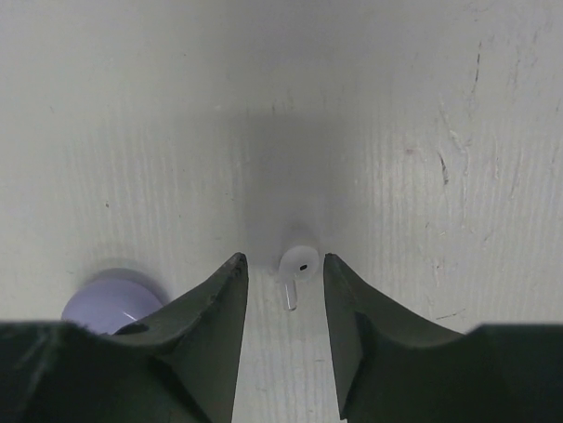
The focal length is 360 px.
**Question:** What is the distance between the point at [128, 350] and the point at [131, 395], measured point to point? Report lengths in centimetres.
**Answer:** 0.8 cm

**Question:** farther from camera: the point at [389, 46] or the point at [186, 200]?
**Answer:** the point at [186, 200]

**Question:** Judging from the image, how far is the point at [186, 200] from the point at [458, 240]? Report lengths in centimetres.
**Answer:** 12.3 cm

**Question:** distance from camera to the point at [439, 259]? Report lengths in centimetres.
**Answer:** 16.1 cm

**Question:** Is distance camera to the point at [131, 395] smaller than 3 cm?
**Answer:** no

**Question:** In this picture, how far from the camera is the point at [458, 240]? Report lengths in centimetres.
**Answer:** 15.8 cm

